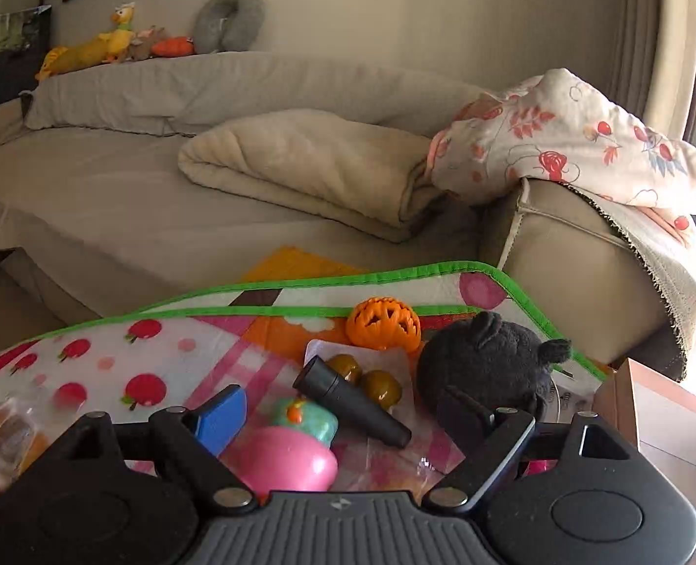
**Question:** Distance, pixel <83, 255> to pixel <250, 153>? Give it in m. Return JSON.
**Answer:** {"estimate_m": 0.363}

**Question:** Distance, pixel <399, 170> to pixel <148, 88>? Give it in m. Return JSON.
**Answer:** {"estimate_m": 1.099}

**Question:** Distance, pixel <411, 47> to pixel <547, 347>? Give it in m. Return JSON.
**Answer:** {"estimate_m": 1.064}

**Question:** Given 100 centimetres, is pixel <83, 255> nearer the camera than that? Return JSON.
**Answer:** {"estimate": true}

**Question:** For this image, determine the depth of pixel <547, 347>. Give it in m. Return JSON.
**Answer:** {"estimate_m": 0.190}

